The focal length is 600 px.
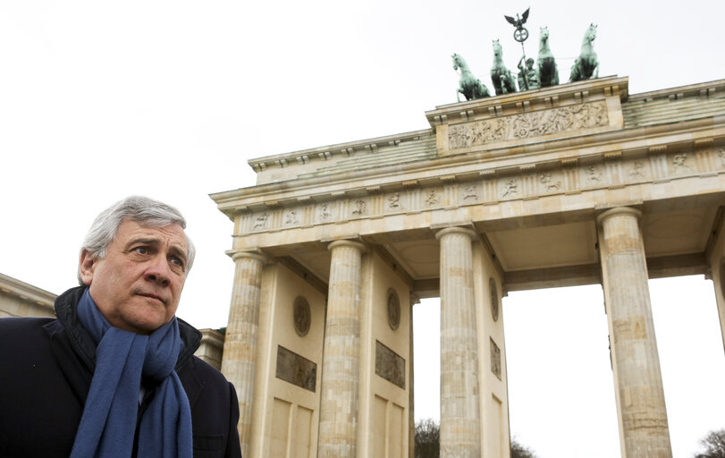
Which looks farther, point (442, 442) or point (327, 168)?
point (327, 168)

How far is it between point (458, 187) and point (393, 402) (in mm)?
8983

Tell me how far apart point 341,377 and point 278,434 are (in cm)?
439

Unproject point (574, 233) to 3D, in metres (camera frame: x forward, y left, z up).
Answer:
(24.23, -8.53, -0.16)

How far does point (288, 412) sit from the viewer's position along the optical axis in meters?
24.2

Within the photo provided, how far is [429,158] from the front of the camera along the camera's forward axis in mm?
22156

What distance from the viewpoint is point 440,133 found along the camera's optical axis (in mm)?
23469

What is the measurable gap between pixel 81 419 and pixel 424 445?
63602mm

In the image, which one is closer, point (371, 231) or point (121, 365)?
point (121, 365)

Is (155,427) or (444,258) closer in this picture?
(155,427)

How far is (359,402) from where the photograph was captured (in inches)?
845

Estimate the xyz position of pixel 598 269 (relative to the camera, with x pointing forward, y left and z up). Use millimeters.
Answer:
(26844, -10522, -1813)

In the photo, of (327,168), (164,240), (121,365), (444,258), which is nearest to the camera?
(121,365)

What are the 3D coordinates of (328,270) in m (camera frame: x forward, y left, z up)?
(27.34, 1.54, -1.89)

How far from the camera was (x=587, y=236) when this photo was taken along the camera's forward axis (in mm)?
24562

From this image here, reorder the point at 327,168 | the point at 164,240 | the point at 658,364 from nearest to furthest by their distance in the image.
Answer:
the point at 164,240, the point at 658,364, the point at 327,168

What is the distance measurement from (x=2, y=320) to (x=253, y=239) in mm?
22408

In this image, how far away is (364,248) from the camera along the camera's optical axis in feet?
75.4

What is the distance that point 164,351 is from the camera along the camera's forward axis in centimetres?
213

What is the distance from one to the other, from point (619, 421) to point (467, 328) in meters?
5.32

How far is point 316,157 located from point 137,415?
24441 millimetres

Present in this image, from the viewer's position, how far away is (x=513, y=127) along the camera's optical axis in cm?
2259

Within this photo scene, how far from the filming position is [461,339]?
780 inches
